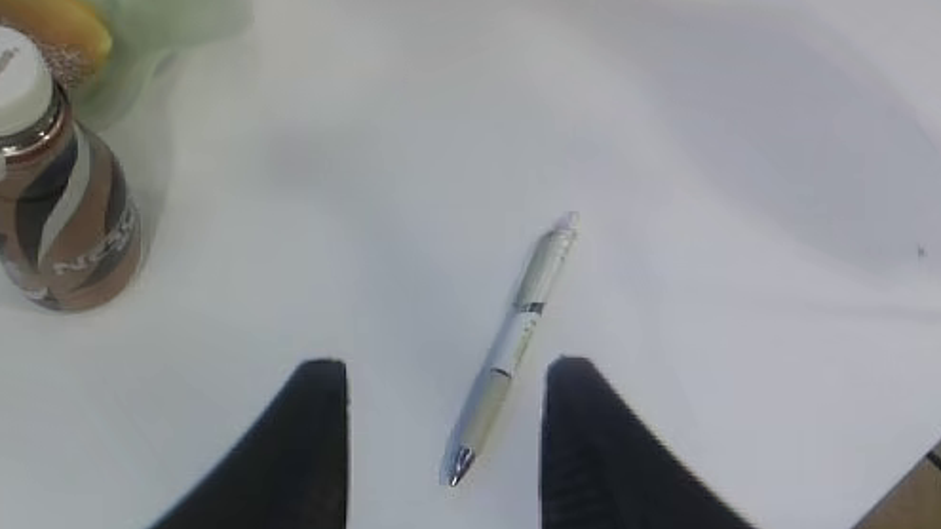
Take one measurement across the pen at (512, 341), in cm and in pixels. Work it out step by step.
Physical size ≈ 14.8 cm
Edges: (451, 481), (569, 213)
Size in pixels = √((569 − 451)² + (481 − 213)²) = 293 px
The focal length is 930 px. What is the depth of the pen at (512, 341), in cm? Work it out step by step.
Depth = focal length × physical size ÷ size in pixels = 930 × 14.8 ÷ 293 = 47.0 cm
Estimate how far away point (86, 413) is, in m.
0.406
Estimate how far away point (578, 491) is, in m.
0.096
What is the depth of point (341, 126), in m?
0.485
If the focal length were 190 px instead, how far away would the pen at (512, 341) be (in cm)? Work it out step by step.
Depth = focal length × physical size ÷ size in pixels = 190 × 14.8 ÷ 293 = 9.6 cm
